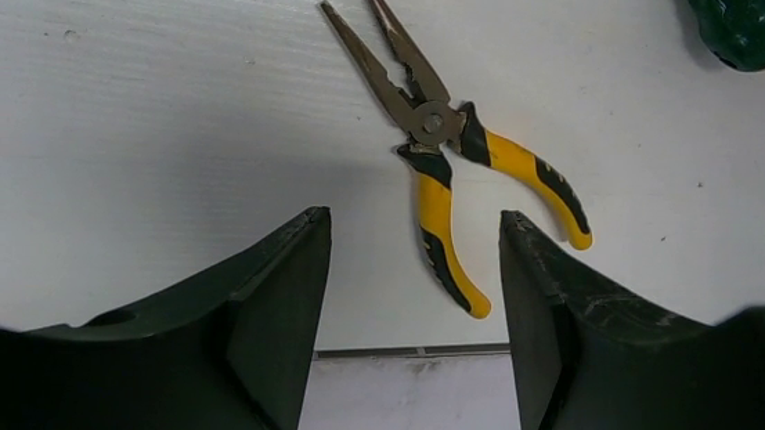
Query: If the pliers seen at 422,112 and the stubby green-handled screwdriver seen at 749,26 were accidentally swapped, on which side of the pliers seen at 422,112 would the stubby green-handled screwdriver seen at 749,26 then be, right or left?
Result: Left
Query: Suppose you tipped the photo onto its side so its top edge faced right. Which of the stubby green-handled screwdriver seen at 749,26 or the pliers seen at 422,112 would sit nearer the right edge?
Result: The stubby green-handled screwdriver
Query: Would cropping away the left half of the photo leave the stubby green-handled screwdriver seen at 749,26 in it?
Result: Yes
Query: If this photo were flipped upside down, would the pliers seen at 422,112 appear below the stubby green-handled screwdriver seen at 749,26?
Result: No
